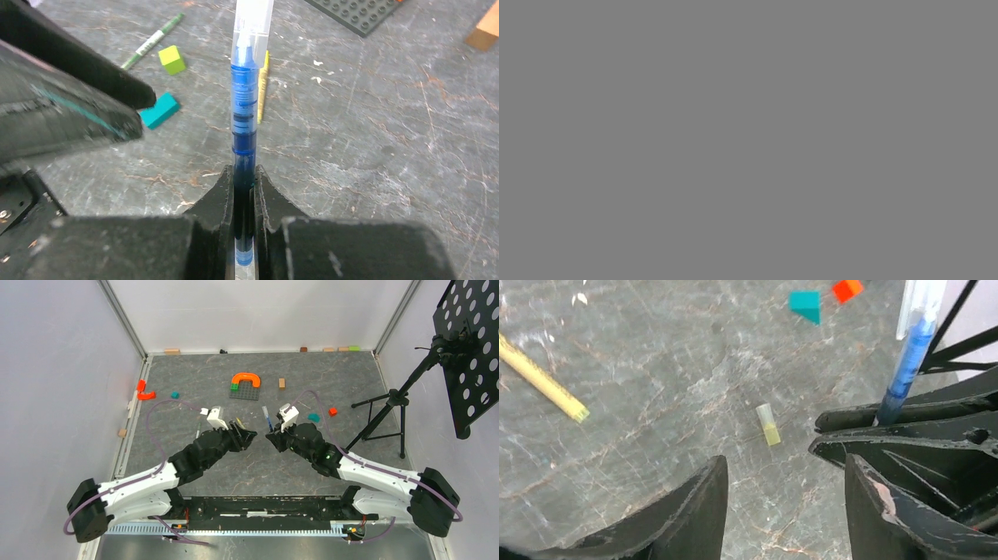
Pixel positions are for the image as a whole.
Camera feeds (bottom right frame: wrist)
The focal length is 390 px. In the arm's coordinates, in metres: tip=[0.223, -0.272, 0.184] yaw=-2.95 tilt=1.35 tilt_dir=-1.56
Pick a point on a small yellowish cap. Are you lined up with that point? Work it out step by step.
Small yellowish cap: at (767, 424)
Going straight down, the gripper lands at: (629, 519)
Offset right in the image ≈ 0.109 m
Offset up in the image ≈ 0.095 m
Image right, in the arm's axes = (cos(yaw), sin(yaw)) = (cos(-2.95), sin(-2.95)) = (-0.982, -0.190)
Image up, in the arm's axes = (-sin(yaw), cos(yaw)) = (0.190, -0.982)
Move = offset right × image right + offset up × image up = 0.109 × (-0.982, -0.190) + 0.095 × (0.190, -0.982) = (-0.089, -0.114) m
New position = tip + move = (0.223, -0.272) + (-0.089, -0.114) = (0.134, -0.386) m
Length of the move = √((-0.089)² + (-0.114)²) = 0.145 m
Lined up (within 0.02 m)? 0.145 ≥ 0.02, so no
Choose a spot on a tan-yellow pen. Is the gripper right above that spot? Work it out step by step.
Tan-yellow pen: at (514, 359)
Going straight down, the gripper lands at: (629, 519)
Offset right in the image ≈ -0.090 m
Offset up in the image ≈ 0.090 m
Image right, in the arm's axes = (cos(yaw), sin(yaw)) = (cos(-2.95), sin(-2.95)) = (-0.982, -0.190)
Image up, in the arm's axes = (-sin(yaw), cos(yaw)) = (0.190, -0.982)
Move = offset right × image right + offset up × image up = -0.090 × (-0.982, -0.190) + 0.090 × (0.190, -0.982) = (0.105, -0.071) m
New position = tip + move = (0.223, -0.272) + (0.105, -0.071) = (0.328, -0.343) m
Length of the move = √(0.105² + (-0.071)²) = 0.127 m
Lined up (within 0.02 m)? 0.127 ≥ 0.02, so no
